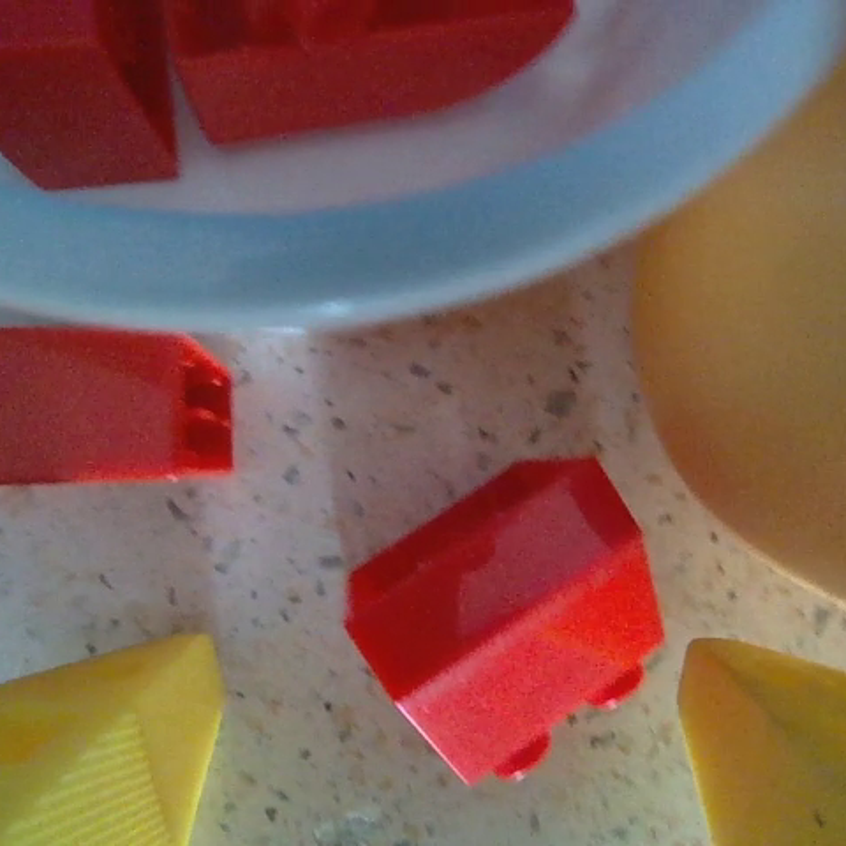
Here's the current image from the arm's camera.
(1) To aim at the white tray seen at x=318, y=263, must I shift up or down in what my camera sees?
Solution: up
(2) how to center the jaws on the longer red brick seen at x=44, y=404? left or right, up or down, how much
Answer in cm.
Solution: left by 3.9 centimeters / up by 4.4 centimeters
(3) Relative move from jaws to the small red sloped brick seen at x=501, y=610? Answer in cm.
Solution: right by 0.5 centimeters / up by 2.3 centimeters / back by 1.3 centimeters
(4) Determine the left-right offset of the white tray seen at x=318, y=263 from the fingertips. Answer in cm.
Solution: left by 0.7 centimeters
